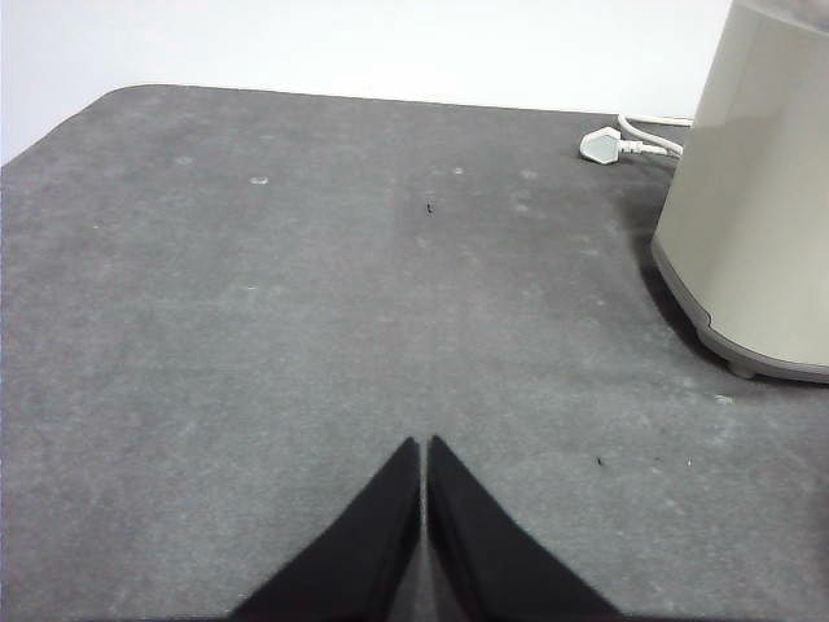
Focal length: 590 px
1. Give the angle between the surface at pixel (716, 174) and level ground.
89°
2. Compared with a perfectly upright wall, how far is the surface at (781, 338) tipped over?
0°
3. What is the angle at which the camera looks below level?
36°
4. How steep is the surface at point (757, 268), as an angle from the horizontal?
89°
